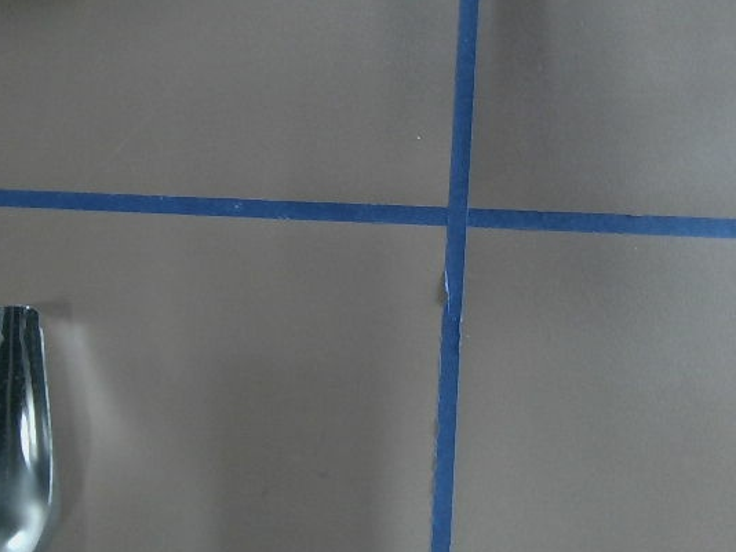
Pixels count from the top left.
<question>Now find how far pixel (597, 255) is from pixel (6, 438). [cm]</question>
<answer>Around 32.2 cm.</answer>
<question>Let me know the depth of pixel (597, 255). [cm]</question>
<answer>Around 32.9 cm.</answer>
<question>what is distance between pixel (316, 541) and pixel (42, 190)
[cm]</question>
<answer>Around 24.5 cm.</answer>
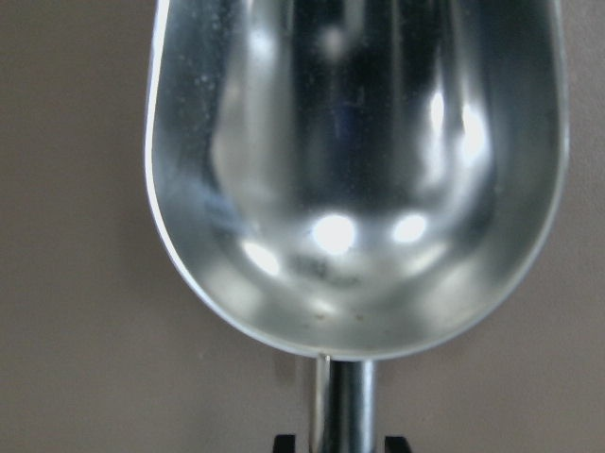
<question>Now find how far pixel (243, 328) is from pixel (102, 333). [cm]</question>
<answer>Around 7.9 cm.</answer>
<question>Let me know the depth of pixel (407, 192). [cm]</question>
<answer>Around 13.1 cm.</answer>
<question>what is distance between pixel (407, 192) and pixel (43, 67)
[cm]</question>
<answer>Around 12.2 cm.</answer>
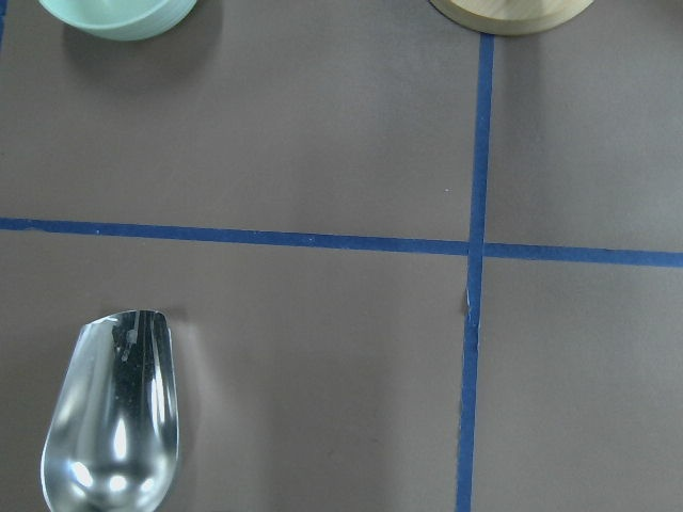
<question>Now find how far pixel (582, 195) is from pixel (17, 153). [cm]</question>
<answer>Around 44.0 cm.</answer>
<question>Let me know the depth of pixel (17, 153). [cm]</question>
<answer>Around 40.4 cm.</answer>
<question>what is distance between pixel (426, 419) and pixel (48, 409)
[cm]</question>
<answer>Around 29.2 cm.</answer>
